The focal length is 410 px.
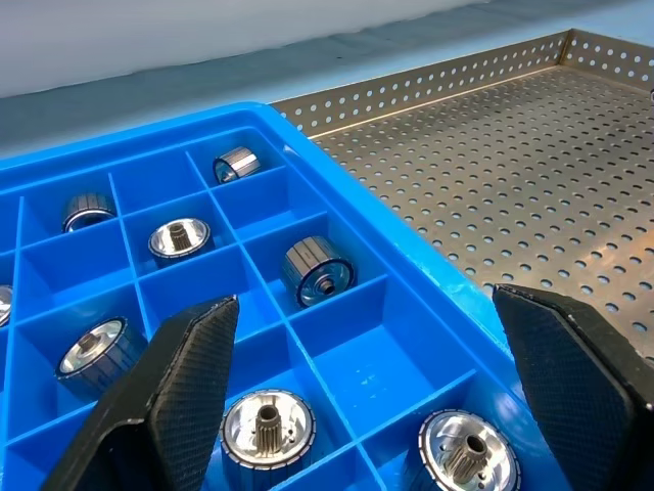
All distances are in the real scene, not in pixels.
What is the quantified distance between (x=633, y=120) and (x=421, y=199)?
25.1cm

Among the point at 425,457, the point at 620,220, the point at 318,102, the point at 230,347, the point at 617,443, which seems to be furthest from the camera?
the point at 318,102

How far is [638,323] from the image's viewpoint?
0.21m

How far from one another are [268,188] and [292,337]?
0.13 metres

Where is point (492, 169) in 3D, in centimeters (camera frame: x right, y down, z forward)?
(13.7, -6.9, 32.9)

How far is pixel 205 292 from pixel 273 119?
0.13 metres

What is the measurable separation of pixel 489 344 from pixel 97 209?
0.23 m

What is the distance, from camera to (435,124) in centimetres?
39.5

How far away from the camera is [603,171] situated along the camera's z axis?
1.041 ft

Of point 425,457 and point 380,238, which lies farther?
point 380,238

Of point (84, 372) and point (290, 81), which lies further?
point (290, 81)

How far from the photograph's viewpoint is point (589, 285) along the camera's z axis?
0.23 m

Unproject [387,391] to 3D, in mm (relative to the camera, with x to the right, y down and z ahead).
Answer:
(28, 62, 180)

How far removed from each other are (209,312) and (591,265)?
24.5cm

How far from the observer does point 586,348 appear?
0.07 meters

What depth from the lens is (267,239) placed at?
0.693ft

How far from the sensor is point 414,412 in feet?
0.46

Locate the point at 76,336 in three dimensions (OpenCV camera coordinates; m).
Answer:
(-0.119, 0.040, 0.190)

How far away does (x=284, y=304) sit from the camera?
0.22 metres

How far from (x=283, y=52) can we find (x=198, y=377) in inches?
23.05

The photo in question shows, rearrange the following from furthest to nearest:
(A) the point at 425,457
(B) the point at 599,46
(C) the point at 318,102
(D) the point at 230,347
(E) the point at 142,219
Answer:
(B) the point at 599,46, (C) the point at 318,102, (E) the point at 142,219, (A) the point at 425,457, (D) the point at 230,347

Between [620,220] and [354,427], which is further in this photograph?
[620,220]

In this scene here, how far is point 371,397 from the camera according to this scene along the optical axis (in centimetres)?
17.8
